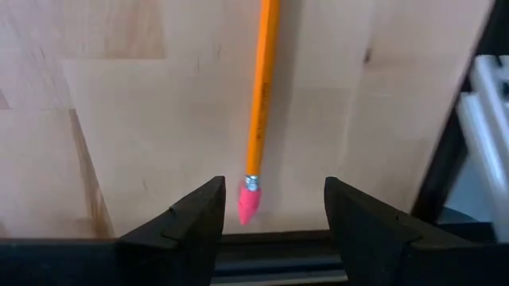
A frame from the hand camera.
Tell the distance of the fingers tips to the yellow-orange pencil. 3.0 inches, roughly.
